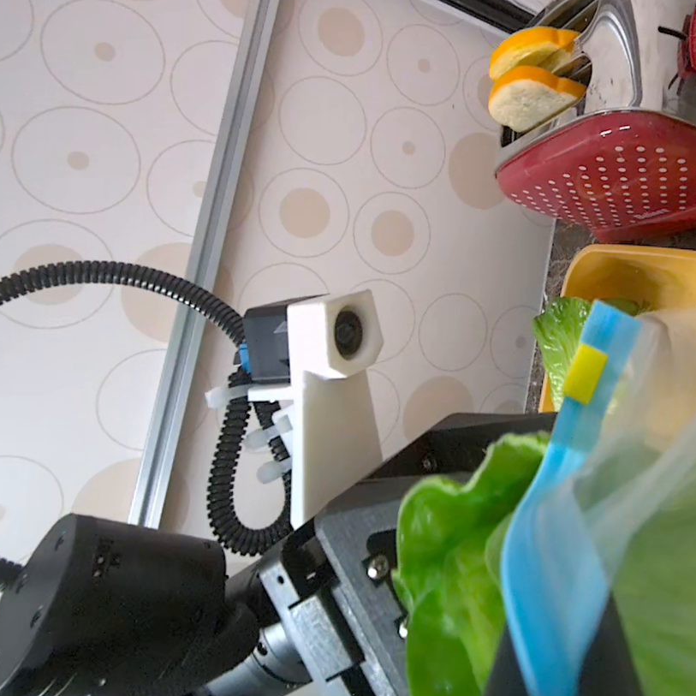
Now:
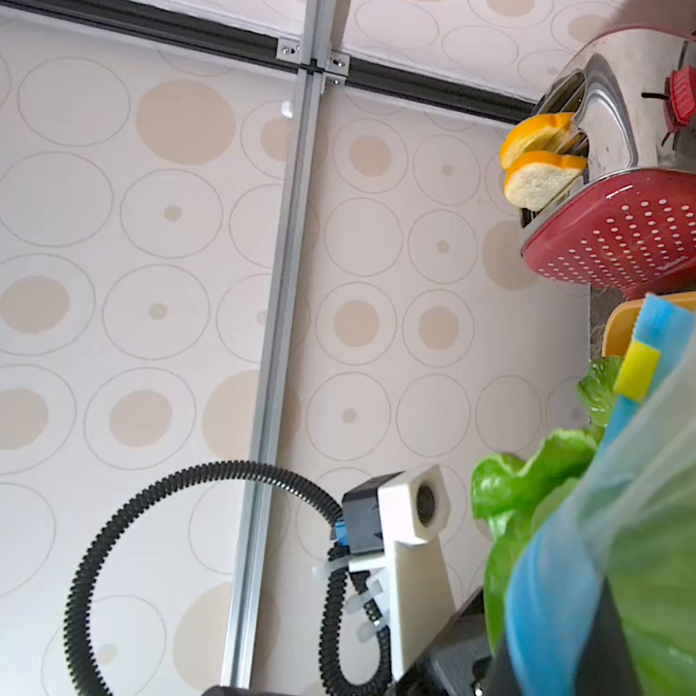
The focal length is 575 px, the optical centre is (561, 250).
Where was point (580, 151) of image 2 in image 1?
[580, 77]
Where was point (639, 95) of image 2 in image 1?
[655, 28]
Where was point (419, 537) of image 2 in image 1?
moved
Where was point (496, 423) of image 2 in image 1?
[440, 339]
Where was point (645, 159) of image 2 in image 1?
[648, 100]
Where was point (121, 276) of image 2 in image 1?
[38, 113]
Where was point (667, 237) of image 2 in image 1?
[653, 187]
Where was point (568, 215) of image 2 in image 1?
[554, 144]
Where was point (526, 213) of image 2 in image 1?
[508, 132]
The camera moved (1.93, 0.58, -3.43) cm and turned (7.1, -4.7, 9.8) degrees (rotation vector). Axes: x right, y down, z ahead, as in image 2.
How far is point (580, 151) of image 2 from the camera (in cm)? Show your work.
Match in image 1: (580, 77)
Lens distortion: small, but non-square pixels can throw off triangulation
Depth ≈ 54.1 cm
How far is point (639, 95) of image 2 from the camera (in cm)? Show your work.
Match in image 1: (655, 28)
Lens distortion: small, but non-square pixels can throw off triangulation
Depth ≈ 49.2 cm
